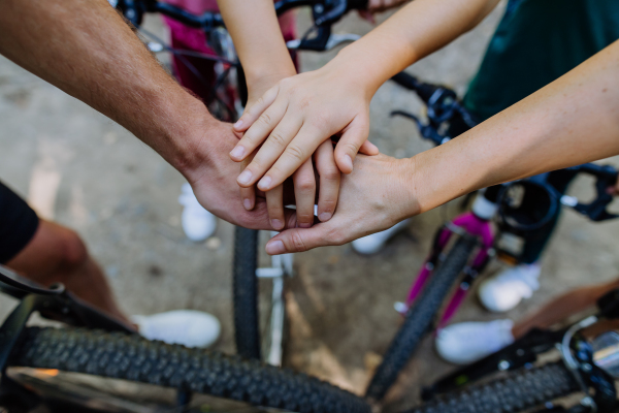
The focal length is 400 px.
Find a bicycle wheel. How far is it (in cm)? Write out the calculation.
Pixel: (419, 317)
Edges: (371, 398), (470, 236)
Span in pixels = √((470 − 371)² + (398 − 236)²) = 190 px
True span ≈ 40.4 cm
Depth = focal length × true span ÷ span in pixels = 400 × 40.4 ÷ 190 = 85.1 cm
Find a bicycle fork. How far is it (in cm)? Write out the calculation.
Pixel: (437, 255)
Edges: (404, 314), (480, 195)
Span in pixels = √((480 − 404)² + (314 − 195)²) = 141 px
True span ≈ 32.6 cm
Depth = focal length × true span ÷ span in pixels = 400 × 32.6 ÷ 141 = 92.5 cm
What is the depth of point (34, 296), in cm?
54.1
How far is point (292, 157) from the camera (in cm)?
55.4
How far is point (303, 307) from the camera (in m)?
1.16
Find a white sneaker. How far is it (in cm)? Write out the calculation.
Pixel: (180, 327)
Edges: (131, 320), (220, 330)
Span in pixels = √((220 − 131)² + (330 − 320)²) = 90 px
True span ≈ 23.2 cm
Depth = focal length × true span ÷ span in pixels = 400 × 23.2 ÷ 90 = 103.1 cm
